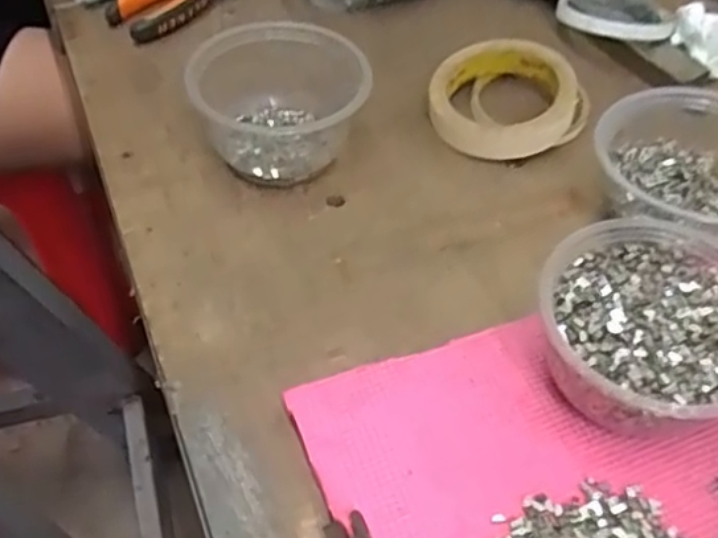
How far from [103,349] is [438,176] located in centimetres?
53.7

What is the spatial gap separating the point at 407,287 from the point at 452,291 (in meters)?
0.027

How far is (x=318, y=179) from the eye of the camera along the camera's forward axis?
1.769 ft

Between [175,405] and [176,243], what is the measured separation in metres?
0.116

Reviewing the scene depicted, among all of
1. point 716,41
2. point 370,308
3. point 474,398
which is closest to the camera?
point 474,398

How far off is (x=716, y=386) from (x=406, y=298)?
0.173 m

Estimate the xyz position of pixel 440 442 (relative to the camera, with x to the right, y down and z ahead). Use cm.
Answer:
(4.1, 8.8, 41.1)

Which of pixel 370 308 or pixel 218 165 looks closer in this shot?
pixel 370 308

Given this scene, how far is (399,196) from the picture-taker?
0.537 metres

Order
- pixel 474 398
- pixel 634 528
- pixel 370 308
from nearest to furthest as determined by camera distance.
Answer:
pixel 634 528
pixel 474 398
pixel 370 308

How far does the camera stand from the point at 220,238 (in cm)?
51.0

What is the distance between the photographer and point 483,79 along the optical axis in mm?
607

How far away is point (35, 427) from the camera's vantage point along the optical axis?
1179mm

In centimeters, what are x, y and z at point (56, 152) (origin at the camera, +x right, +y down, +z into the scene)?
(-34.0, -13.0, 89.8)

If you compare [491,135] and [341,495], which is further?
[491,135]

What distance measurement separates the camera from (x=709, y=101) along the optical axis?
509mm

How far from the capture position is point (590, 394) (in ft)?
1.300

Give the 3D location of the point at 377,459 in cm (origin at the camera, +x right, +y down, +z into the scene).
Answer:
(0.9, 9.6, 40.4)

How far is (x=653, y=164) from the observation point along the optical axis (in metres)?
0.518

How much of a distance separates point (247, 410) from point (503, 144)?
0.253 metres

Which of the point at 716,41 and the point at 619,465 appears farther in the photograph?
the point at 716,41

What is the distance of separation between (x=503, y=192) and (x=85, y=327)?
21.17 inches

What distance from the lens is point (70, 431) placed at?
1163mm
